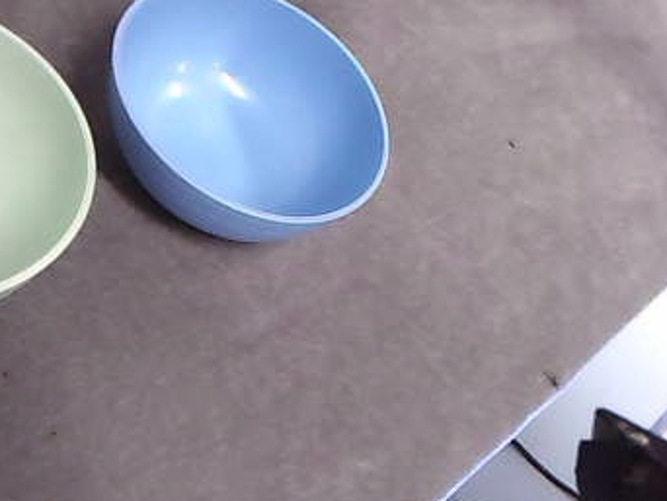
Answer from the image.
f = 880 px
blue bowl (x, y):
<248, 104>
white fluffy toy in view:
NO
